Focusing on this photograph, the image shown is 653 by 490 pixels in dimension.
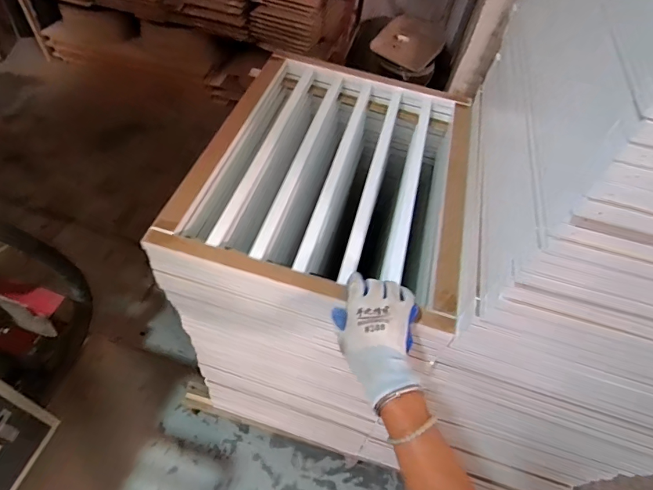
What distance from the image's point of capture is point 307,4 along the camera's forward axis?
2.040 metres

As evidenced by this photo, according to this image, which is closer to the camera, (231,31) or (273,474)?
(273,474)

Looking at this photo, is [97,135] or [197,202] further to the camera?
[97,135]

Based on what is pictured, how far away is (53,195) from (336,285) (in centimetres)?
227.9

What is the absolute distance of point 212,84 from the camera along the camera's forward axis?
254.2 centimetres

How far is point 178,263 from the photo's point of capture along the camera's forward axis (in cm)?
64.3

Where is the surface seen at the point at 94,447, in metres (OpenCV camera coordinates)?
(-0.792, 0.691, 1.377)

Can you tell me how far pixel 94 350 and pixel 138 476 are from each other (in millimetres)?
493

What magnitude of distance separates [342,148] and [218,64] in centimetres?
205.7

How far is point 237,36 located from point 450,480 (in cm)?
230.7

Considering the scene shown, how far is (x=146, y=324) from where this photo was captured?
1573 mm

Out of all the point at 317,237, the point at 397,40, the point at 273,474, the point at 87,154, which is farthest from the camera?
the point at 397,40

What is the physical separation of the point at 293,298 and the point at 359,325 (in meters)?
0.202

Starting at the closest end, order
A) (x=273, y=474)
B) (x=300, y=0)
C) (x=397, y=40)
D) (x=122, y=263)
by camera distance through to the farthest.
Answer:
(x=273, y=474), (x=122, y=263), (x=300, y=0), (x=397, y=40)

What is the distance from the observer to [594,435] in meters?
0.920

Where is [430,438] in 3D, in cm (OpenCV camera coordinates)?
(11.2, 20.8, 44.7)

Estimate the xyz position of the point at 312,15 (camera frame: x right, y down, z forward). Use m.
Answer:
(-0.070, -1.144, 2.048)

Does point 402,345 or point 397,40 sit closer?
point 402,345

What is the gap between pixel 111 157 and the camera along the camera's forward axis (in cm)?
234.0

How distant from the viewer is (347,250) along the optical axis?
64.6 cm

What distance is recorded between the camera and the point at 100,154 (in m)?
2.335

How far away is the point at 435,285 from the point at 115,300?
4.603 feet

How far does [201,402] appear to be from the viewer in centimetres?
138.1
